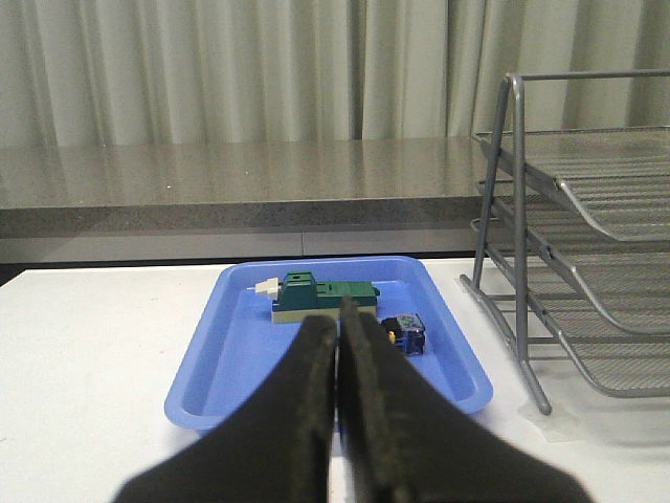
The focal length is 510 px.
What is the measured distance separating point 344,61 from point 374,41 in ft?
0.251

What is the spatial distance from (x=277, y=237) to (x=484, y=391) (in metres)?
0.401

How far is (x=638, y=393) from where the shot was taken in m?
0.374

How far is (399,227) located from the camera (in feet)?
2.380

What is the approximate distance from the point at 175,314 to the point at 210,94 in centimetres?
69.2

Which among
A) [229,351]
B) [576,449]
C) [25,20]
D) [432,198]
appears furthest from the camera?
[25,20]

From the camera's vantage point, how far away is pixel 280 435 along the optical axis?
0.066 meters

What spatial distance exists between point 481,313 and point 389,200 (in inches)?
8.05

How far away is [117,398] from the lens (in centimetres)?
45.7

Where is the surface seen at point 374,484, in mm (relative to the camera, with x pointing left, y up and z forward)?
(-5, -33, 67)

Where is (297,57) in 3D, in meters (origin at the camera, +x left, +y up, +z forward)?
(0.083, 0.372, 1.115)

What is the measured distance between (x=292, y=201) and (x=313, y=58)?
1.816 feet

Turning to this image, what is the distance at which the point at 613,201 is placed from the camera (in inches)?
19.42

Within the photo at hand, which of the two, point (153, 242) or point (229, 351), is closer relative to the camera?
point (229, 351)

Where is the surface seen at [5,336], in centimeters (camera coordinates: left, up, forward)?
(35.9, -11.6, 56.6)

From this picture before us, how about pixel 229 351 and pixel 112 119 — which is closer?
pixel 229 351

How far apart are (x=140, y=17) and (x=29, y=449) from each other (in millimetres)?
967

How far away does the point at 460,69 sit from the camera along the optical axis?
1155 mm

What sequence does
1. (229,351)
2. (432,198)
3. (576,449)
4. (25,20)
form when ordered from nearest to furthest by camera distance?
(576,449), (229,351), (432,198), (25,20)

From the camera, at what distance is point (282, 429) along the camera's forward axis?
0.067 meters

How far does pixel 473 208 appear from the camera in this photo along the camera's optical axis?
71.1cm

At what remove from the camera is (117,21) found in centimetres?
110.2
